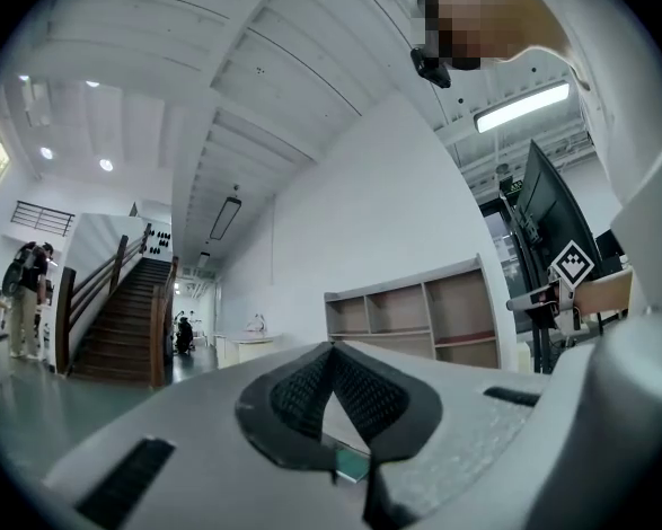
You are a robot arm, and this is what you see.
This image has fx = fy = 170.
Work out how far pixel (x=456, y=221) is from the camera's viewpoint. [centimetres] 73.7 cm.
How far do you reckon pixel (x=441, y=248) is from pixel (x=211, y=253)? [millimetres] 4682 mm.
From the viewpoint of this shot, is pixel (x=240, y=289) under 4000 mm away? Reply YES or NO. YES.
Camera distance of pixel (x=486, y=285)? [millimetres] 521 mm.
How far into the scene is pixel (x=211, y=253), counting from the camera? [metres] 3.790 m.
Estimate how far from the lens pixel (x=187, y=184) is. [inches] 66.9 in.
